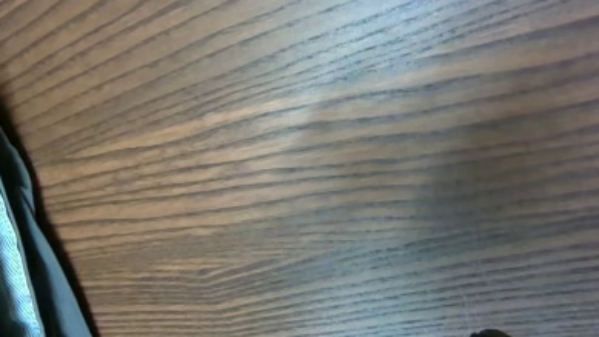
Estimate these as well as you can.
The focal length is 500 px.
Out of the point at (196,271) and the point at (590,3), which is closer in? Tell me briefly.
Should be the point at (590,3).
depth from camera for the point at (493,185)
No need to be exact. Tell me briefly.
Depth: 21 cm.
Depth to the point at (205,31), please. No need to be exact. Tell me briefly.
Around 22 cm.
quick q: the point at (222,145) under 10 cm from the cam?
No
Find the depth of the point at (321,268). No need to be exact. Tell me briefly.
About 23 cm from the camera.
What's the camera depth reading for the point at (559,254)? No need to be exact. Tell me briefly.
Approximately 21 cm.
